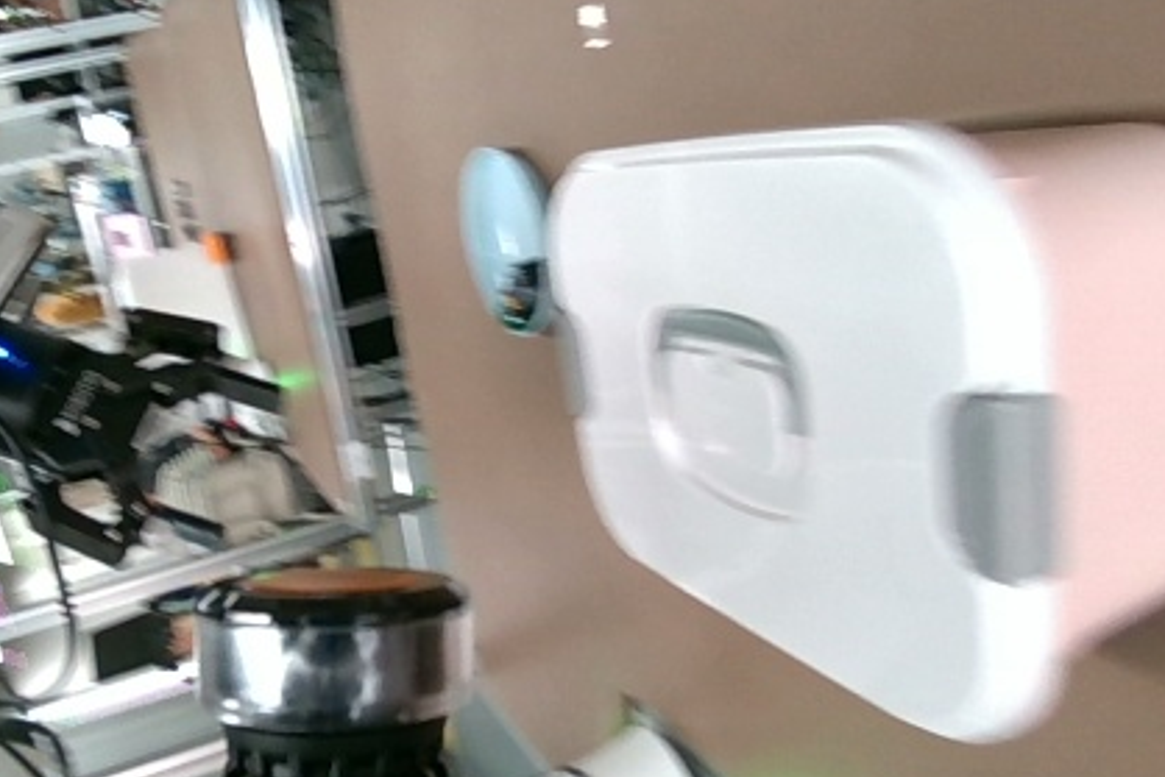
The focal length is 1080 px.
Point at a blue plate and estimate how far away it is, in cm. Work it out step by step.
Pixel: (500, 182)
Edges: (500, 150), (509, 325)
Apparent span = √((509 − 500)² + (325 − 150)²) = 175 px
Real span ≈ 17.0 cm
Distance from the camera = focal length × real span / apparent span = 1080 × 17.0 / 175 = 104.9 cm
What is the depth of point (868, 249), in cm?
38.6
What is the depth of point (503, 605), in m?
1.47
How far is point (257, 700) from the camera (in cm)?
14.2
